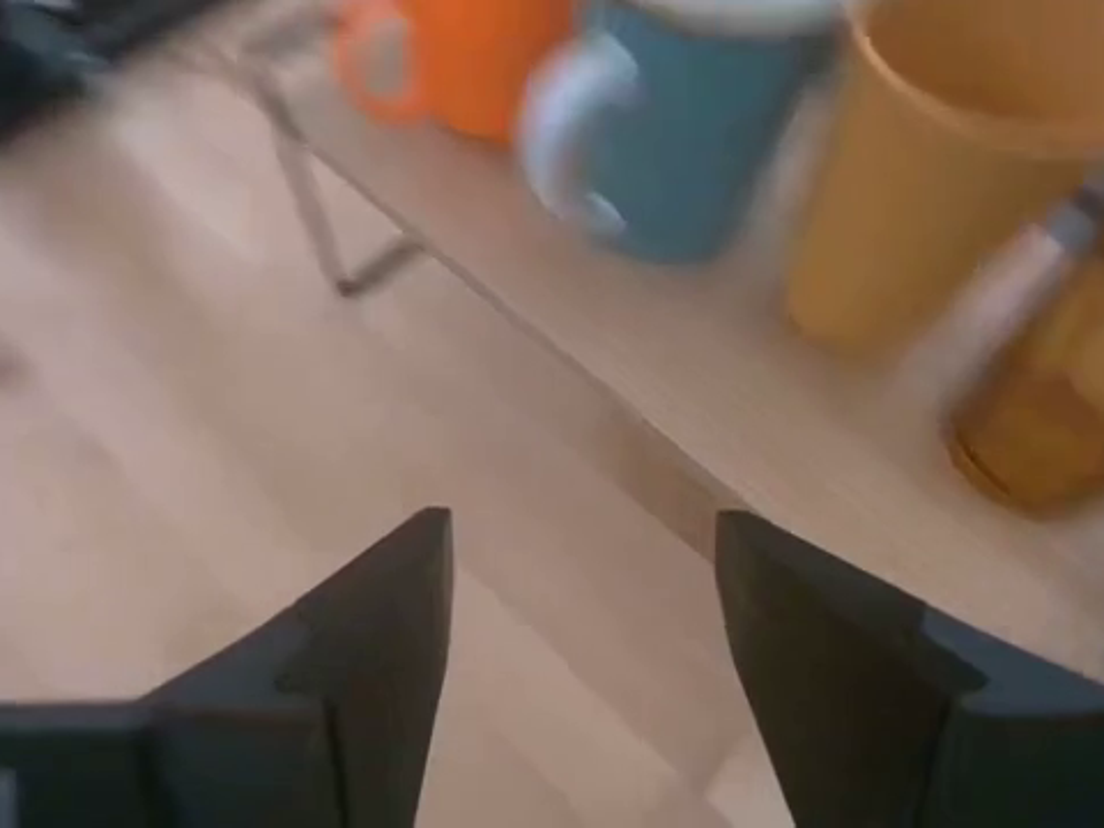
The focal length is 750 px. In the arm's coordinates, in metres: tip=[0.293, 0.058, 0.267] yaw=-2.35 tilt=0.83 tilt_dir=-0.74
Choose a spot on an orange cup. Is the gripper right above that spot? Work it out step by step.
Orange cup: at (481, 42)
Where the gripper would land: (572, 715)
Error right in the picture ≈ -0.034 m
Error up in the picture ≈ 0.231 m
Picture right, in the arm's axes = (cos(yaw), sin(yaw)) = (cos(-2.35), sin(-2.35)) = (-0.703, -0.711)
Picture up, in the arm's axes = (-sin(yaw), cos(yaw)) = (0.711, -0.703)
Move = error right × picture right + error up × picture up = -0.034 × (-0.703, -0.711) + 0.231 × (0.711, -0.703) = (0.188, -0.138) m
Goal = tip + move = (0.293, 0.058) + (0.188, -0.138) = (0.481, -0.080) m
Length of the move = √(0.188² + (-0.138)²) = 0.233 m
Lined up (within 0.02 m)? 0.233 ≥ 0.02, so no
